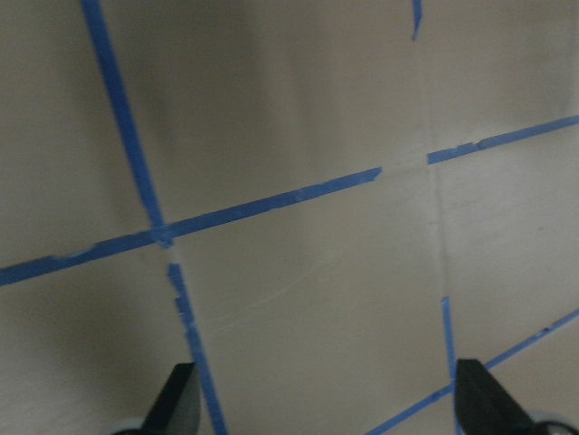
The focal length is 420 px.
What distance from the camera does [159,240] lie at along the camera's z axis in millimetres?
306

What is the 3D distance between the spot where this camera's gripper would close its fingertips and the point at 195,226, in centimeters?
18.2

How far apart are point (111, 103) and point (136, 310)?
0.483 ft

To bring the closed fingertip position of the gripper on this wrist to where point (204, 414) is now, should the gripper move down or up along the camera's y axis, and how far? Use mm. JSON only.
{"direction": "down", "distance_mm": 101}

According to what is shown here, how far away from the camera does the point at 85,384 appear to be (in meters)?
0.31

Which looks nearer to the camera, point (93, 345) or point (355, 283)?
point (93, 345)

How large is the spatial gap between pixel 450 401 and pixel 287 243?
249 mm

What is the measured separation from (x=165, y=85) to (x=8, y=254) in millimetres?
152

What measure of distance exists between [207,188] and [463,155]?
0.23m

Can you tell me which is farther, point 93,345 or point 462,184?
point 462,184

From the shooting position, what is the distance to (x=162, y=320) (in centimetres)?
31.7

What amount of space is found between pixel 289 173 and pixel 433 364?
0.791 ft

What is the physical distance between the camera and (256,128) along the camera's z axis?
12.45 inches

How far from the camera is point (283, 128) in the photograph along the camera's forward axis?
0.32 meters

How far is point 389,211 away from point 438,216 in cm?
5.3

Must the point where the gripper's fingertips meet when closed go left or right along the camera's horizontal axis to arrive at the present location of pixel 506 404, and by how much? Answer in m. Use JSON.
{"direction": "right", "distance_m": 0.046}

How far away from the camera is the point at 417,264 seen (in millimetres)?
386

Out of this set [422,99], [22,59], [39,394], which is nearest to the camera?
[22,59]

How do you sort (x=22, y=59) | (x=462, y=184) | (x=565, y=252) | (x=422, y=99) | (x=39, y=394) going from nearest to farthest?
(x=22, y=59) → (x=39, y=394) → (x=422, y=99) → (x=462, y=184) → (x=565, y=252)

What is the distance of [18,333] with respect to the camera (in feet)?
0.94

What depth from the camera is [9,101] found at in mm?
261

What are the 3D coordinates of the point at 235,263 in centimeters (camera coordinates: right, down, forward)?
(-4.4, 3.4, 32.8)

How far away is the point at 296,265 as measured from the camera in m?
0.35

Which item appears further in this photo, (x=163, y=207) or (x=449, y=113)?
(x=449, y=113)

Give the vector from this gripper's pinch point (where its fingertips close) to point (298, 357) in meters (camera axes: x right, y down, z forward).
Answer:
(-0.007, 0.061, 0.200)

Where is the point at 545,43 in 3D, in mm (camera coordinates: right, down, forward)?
(241, -166, 396)

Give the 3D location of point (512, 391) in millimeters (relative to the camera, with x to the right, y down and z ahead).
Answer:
(239, 187, 453)
